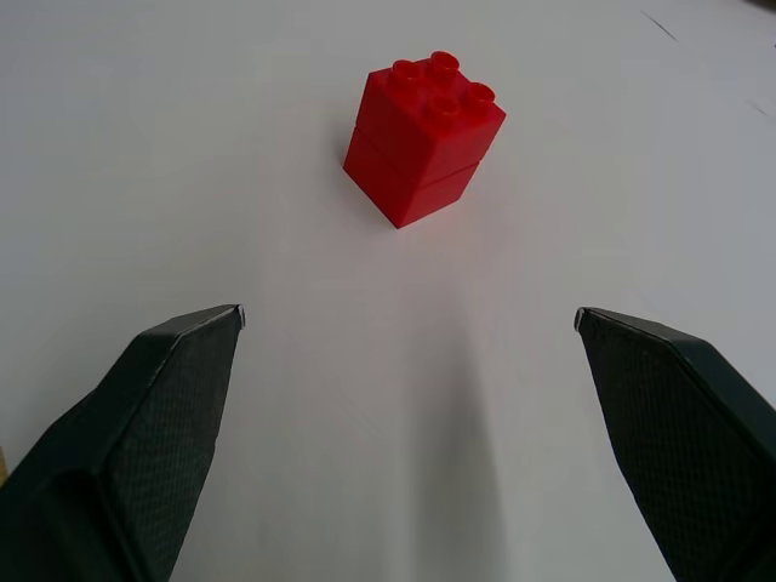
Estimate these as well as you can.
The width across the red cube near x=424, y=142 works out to 2.0 in.
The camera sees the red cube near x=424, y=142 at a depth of 5.4 in.
